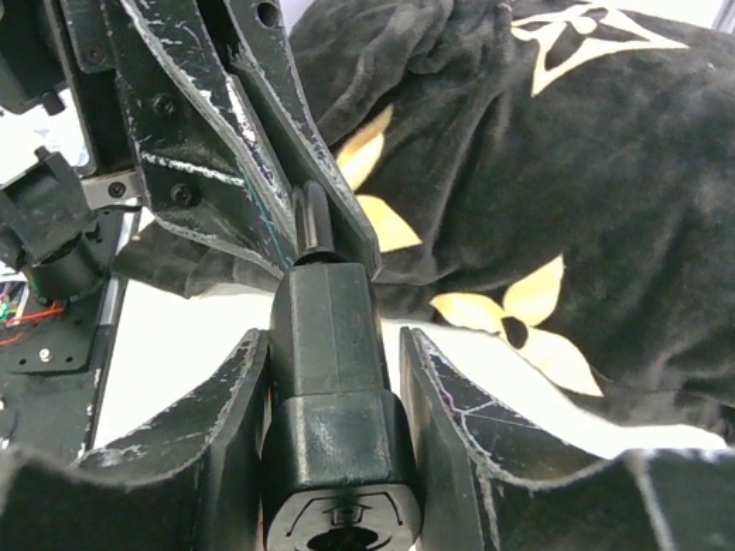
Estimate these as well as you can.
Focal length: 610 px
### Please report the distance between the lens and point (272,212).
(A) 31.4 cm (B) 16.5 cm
(B) 16.5 cm

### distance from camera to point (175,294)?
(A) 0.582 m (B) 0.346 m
(A) 0.582 m

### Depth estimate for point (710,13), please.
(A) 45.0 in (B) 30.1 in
(B) 30.1 in

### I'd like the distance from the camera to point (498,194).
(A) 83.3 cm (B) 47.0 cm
(B) 47.0 cm

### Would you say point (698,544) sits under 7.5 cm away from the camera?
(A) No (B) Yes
(B) Yes

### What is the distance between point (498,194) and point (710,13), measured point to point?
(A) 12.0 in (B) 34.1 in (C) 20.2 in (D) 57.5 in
(C) 20.2 in

